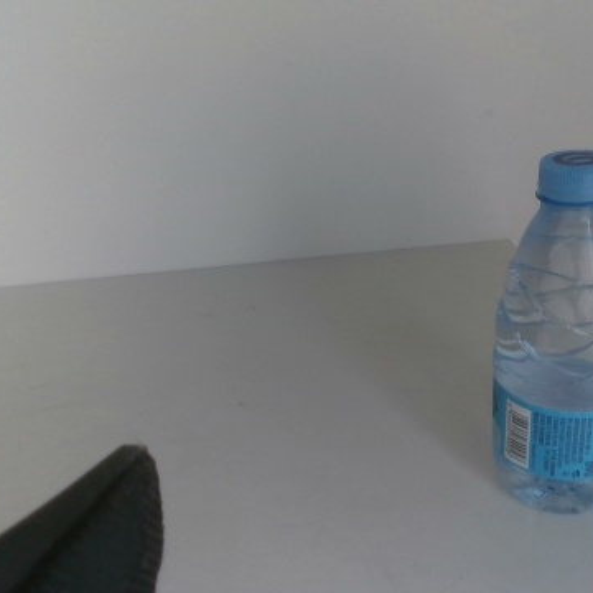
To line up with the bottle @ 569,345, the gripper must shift right.
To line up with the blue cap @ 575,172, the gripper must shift right.
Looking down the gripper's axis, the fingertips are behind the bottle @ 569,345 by 7.5 in.
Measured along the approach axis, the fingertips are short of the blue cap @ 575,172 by 7.7 in.
